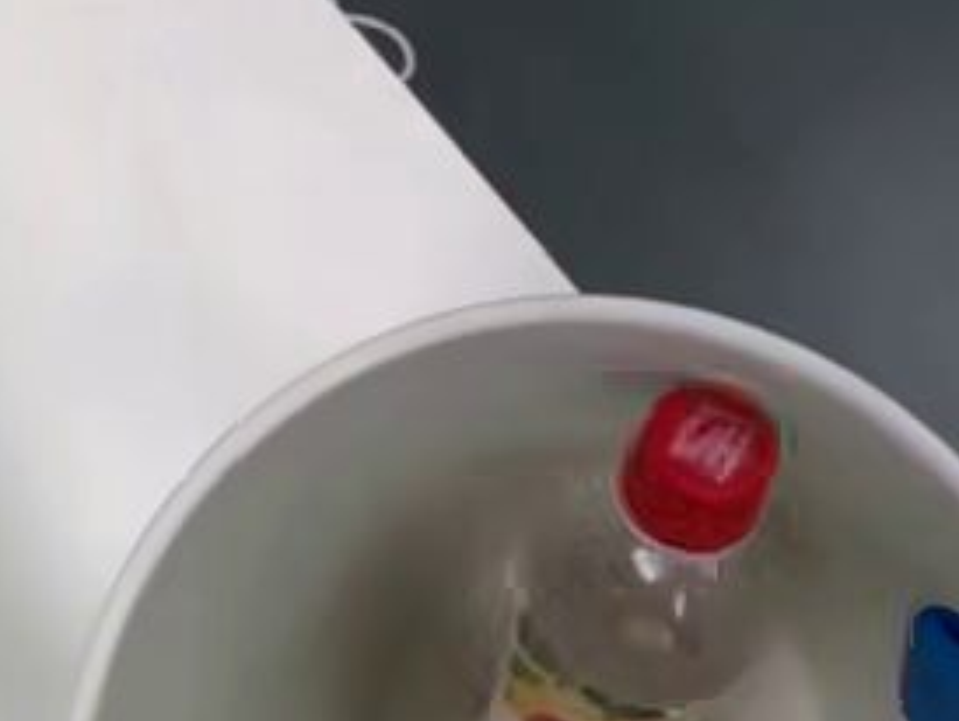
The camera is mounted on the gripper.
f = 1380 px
If I add a logo on one half, which half makes it overlap the red cap @ (694, 467), left or right? Right.
Scanning the photo bottom row first and moving up, which gets encountered earlier, the bottle @ (631, 614) or the red cap @ (694, 467)? The bottle.
